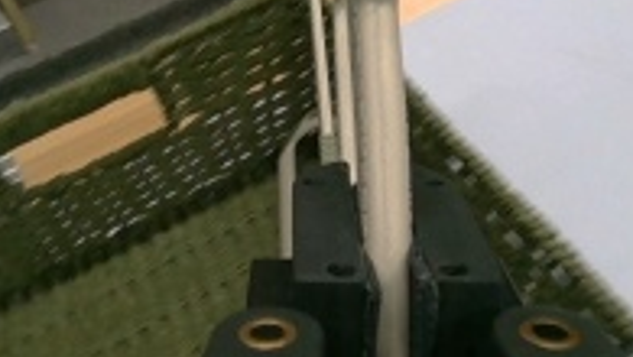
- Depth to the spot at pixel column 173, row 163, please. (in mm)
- About 386 millimetres.
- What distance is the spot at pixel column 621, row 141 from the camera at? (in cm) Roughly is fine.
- About 42 centimetres.
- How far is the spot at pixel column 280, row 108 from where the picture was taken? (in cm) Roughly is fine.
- About 40 centimetres.
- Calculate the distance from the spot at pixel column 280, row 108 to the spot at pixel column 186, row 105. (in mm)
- About 63 millimetres.
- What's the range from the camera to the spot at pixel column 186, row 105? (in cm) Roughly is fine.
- About 36 centimetres.
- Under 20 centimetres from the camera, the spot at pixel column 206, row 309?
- Nope.
